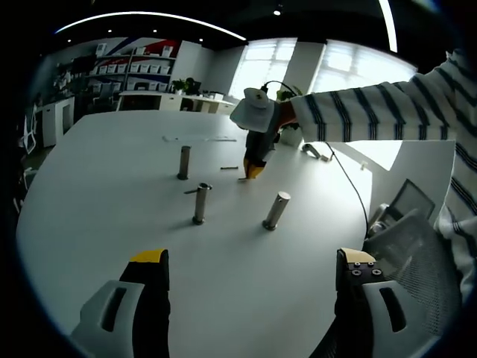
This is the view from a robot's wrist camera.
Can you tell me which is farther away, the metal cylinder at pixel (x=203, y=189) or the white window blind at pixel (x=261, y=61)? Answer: white window blind
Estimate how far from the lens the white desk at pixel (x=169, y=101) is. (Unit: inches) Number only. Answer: 90.4
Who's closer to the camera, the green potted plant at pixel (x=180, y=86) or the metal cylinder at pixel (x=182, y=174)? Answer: metal cylinder
